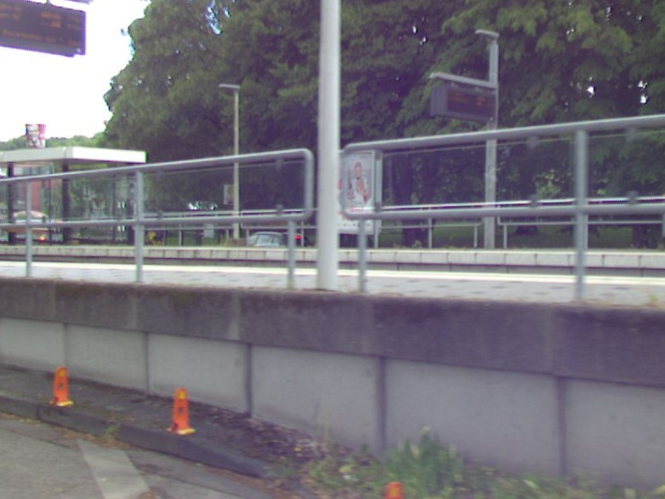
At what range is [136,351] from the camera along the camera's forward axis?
705cm

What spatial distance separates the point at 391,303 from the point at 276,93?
26063mm

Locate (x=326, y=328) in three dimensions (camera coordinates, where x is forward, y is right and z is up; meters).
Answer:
(5.50, -0.03, -0.47)

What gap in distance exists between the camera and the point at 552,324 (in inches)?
175

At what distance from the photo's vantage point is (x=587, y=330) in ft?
14.1

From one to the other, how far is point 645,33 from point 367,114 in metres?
9.26

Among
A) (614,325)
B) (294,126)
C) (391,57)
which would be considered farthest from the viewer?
(294,126)

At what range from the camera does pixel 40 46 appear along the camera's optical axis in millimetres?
10564

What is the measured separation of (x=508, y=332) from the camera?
4.60 meters

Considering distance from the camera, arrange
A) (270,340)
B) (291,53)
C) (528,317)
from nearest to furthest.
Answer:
(528,317), (270,340), (291,53)

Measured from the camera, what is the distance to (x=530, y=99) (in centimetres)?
2595

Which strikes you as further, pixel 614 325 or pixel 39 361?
pixel 39 361

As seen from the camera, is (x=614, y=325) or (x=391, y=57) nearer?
(x=614, y=325)

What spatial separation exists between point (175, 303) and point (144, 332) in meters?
0.46

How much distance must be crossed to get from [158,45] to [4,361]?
34684mm

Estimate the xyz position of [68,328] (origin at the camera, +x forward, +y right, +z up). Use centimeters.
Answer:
(767, -220, -64)

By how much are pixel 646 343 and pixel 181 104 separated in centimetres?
3710

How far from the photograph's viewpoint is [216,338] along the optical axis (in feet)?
20.5

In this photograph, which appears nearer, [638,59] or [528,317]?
[528,317]

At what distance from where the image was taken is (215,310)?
6230mm

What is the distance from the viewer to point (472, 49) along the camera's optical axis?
27.6 metres

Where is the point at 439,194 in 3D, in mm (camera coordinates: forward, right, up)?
(35891, 4385, 2163)

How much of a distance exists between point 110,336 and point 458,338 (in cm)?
352
